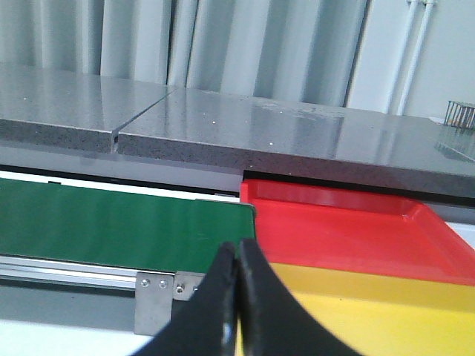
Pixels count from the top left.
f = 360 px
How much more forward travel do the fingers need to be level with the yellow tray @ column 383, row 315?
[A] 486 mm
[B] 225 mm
B
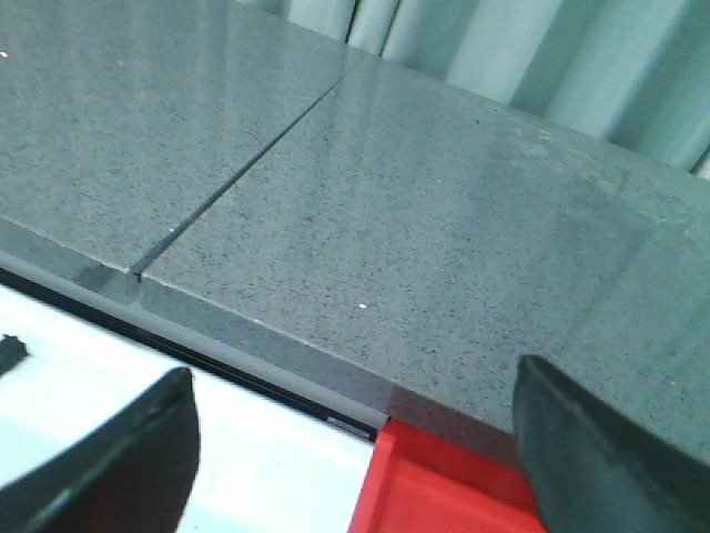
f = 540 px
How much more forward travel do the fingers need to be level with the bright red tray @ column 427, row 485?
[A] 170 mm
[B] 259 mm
B
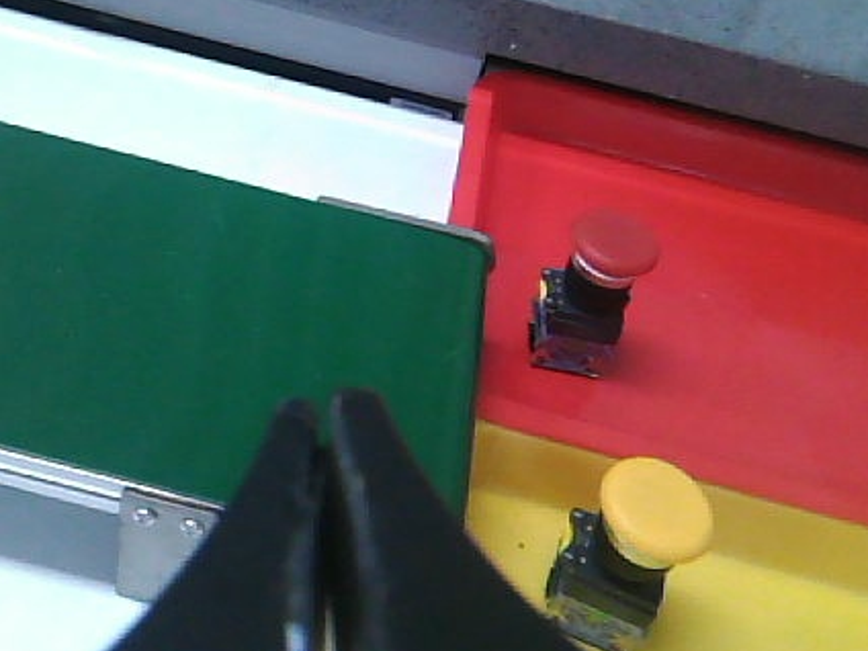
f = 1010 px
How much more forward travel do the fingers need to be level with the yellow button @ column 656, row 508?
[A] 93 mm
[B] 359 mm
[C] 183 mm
C
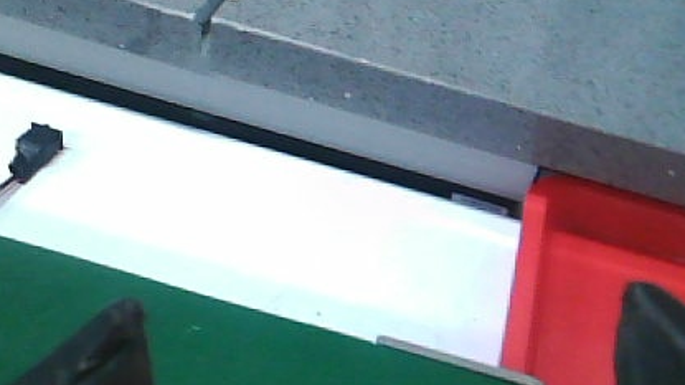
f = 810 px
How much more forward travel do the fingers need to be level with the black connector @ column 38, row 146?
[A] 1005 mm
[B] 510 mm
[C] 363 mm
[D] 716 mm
C
